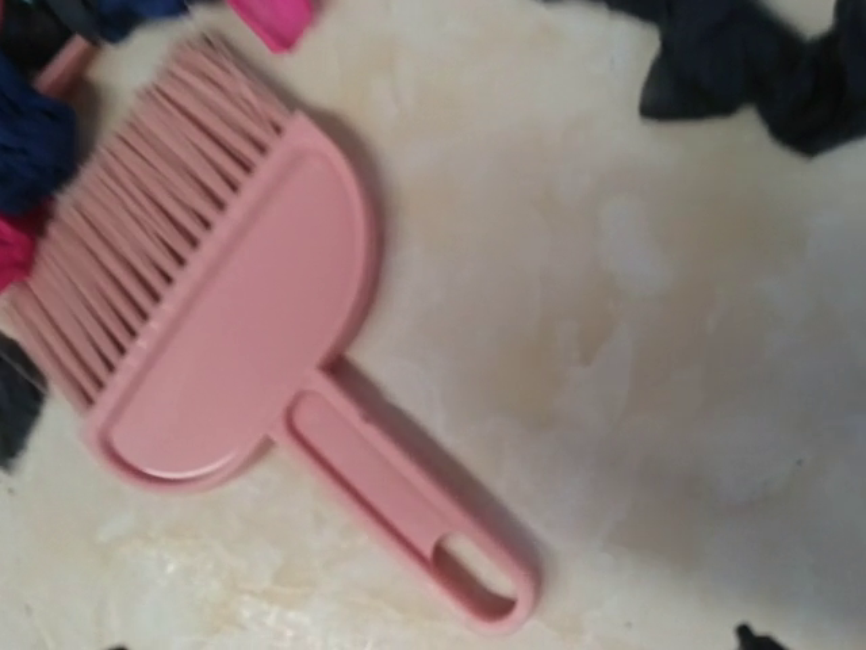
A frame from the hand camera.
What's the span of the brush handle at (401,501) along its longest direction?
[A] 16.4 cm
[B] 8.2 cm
[B] 8.2 cm
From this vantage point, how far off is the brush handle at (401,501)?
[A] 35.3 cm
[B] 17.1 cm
[B] 17.1 cm
